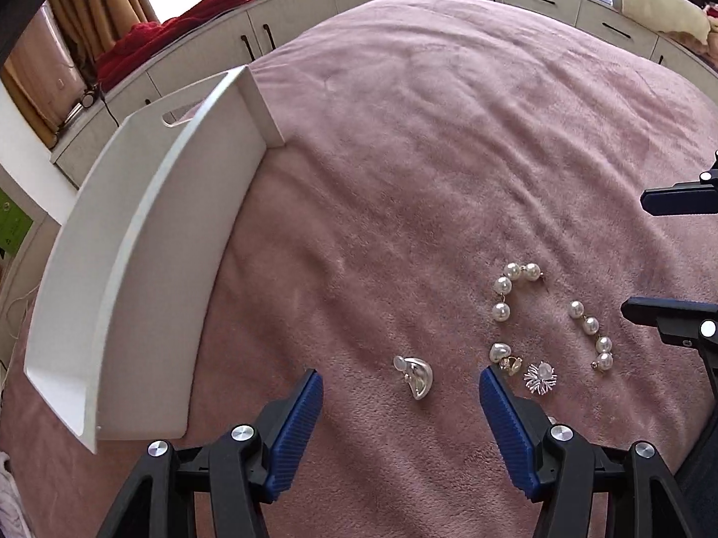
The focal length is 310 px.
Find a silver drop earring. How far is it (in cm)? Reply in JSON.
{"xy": [418, 380], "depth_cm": 17.7}
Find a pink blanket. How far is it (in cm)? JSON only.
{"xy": [445, 150], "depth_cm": 23.7}
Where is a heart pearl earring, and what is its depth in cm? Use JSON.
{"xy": [501, 351], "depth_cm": 17.7}
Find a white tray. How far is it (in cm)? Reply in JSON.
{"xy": [144, 261], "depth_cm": 13.3}
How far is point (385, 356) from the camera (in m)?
0.186
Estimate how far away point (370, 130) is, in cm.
25.5
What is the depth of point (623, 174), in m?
0.206
